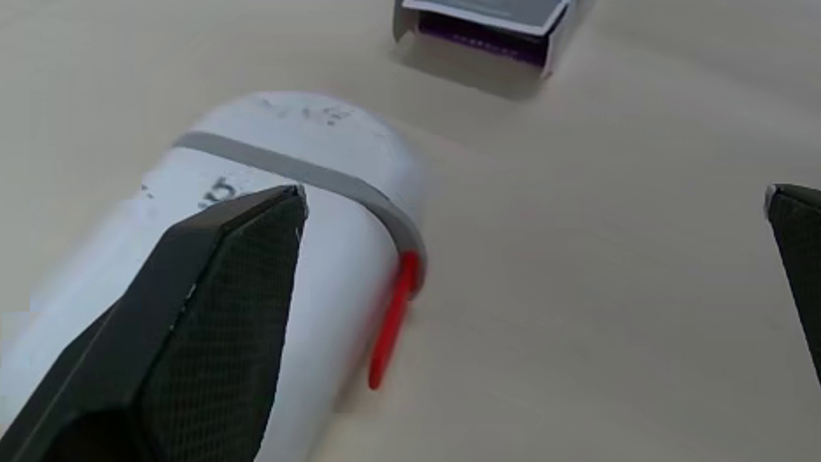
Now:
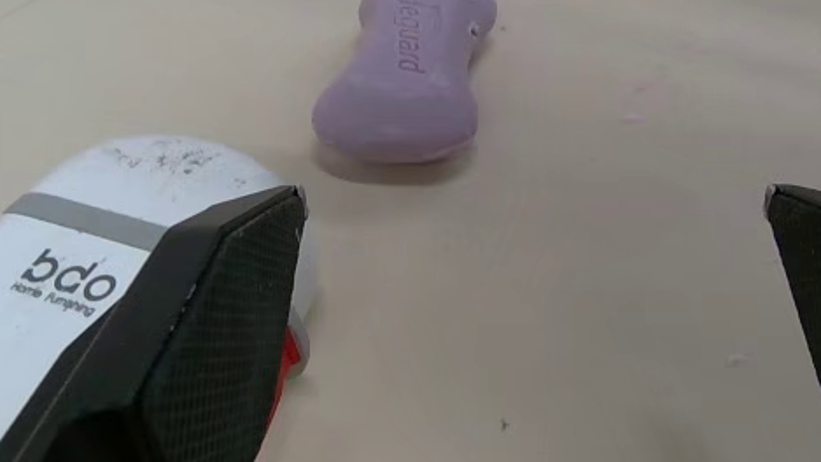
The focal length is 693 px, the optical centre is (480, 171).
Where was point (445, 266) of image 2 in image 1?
[524, 224]
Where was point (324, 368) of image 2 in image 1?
[433, 298]
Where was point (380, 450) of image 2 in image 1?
[488, 363]
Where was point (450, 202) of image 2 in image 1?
[522, 172]
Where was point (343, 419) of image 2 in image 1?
[454, 338]
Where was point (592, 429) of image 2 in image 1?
[658, 357]
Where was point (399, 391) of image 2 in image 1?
[498, 319]
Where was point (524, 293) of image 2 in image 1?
[592, 250]
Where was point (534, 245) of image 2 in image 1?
[597, 213]
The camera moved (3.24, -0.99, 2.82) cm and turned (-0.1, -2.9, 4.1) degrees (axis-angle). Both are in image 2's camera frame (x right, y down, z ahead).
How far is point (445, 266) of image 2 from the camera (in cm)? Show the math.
In image 1: (524, 224)
Lens distortion: small
Corrected for the turn = (524, 224) rotated by (0.1, 2.9, -4.1) degrees = (563, 218)
Disparity in x = 563 − 445 = 118 px
Pixels from centre = 563 − 480 = 83 px
Depth = (focal length × move right − pixels from centre × move ahead) / disparity = (693 × 3.24 − 83 × 2.82) / 118 = (2245.32 − 234.06) / 118 = 2011.26 / 118 = 17.0 cm
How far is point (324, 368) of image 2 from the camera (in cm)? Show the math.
In image 1: (433, 298)
Lens distortion: small
Corrected for the turn = (433, 298) rotated by (0.1, 2.9, -4.1) degrees = (477, 298)
Disparity in x = 477 − 324 = 153 px
Pixels from centre = 477 − 480 = -3 px
Depth = (focal length × move right − pixels from centre × move ahead) / disparity = (693 × 3.24 − (-3) × 2.82) / 153 = (2245.32 − (-8.46)) / 153 = 2253.78 / 153 = 14.7 cm
